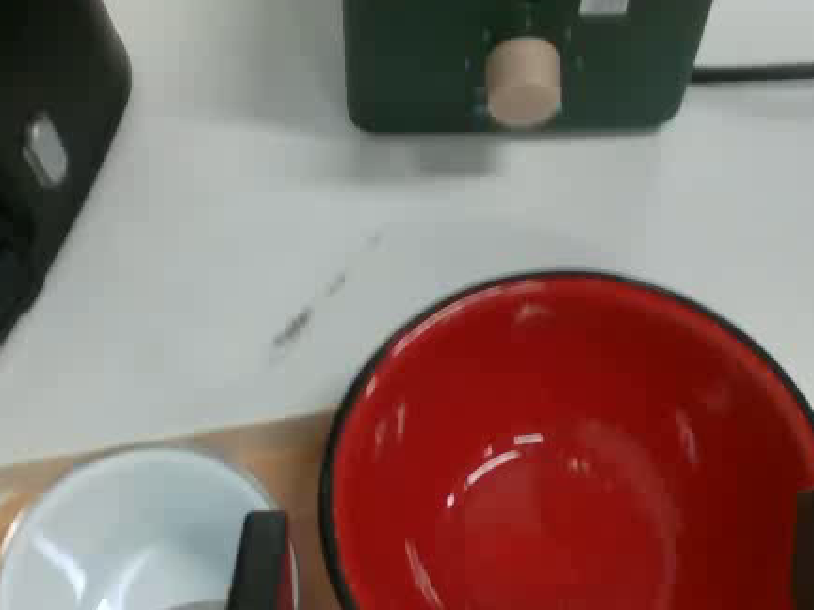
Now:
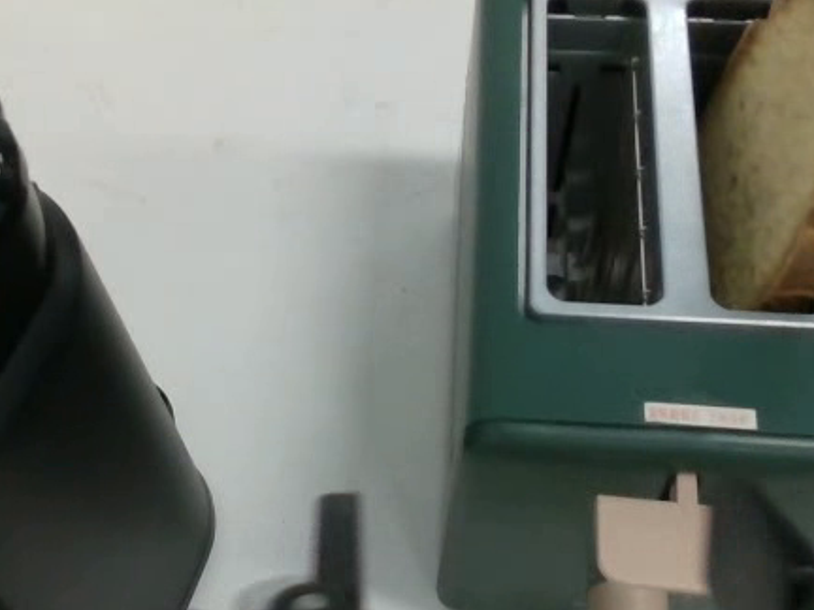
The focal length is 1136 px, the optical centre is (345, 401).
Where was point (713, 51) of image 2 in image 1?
out of view
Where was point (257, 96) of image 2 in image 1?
out of view
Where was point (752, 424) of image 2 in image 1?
out of view
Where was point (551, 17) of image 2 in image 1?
out of view
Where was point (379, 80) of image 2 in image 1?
out of view
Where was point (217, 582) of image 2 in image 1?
[139, 130]
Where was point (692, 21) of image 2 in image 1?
out of view
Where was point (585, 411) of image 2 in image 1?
out of view
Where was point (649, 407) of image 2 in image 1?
out of view
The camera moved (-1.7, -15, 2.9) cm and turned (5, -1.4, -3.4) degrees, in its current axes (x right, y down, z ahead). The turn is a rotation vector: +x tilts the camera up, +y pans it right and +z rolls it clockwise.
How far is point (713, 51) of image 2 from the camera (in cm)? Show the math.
Match in image 1: out of view, so can't triangulate
Depth by eye ≈ 41.4 cm
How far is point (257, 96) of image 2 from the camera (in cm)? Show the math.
Match in image 1: out of view, so can't triangulate
Depth by eye ≈ 60.3 cm
